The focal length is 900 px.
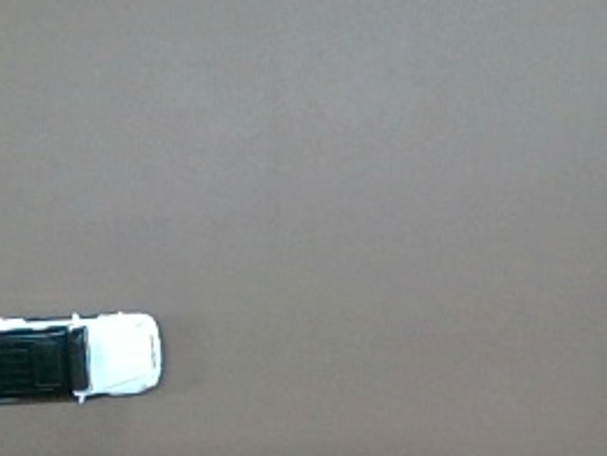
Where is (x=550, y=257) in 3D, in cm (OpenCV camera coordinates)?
(16.2, 2.1, 61.0)

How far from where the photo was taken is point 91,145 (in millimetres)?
597

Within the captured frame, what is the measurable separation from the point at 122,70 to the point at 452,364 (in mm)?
290

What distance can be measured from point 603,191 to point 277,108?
220 mm

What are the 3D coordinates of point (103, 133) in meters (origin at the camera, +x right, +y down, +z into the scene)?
(-0.131, -0.061, 0.598)

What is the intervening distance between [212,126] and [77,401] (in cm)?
20.3

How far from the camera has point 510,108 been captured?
2.011 ft

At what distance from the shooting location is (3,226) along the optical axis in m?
0.592

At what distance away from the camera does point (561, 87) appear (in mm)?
615

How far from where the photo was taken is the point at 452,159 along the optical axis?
60.9 centimetres

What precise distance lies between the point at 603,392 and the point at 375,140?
0.227 m

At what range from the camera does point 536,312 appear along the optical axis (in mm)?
608

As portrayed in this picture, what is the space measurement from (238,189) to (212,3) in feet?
0.392

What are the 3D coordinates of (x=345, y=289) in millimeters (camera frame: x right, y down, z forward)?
(27, 42, 602)

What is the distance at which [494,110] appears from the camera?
2.009 ft

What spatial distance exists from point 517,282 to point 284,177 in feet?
0.554

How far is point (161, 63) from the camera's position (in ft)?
1.975

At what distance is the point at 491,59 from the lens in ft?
2.013
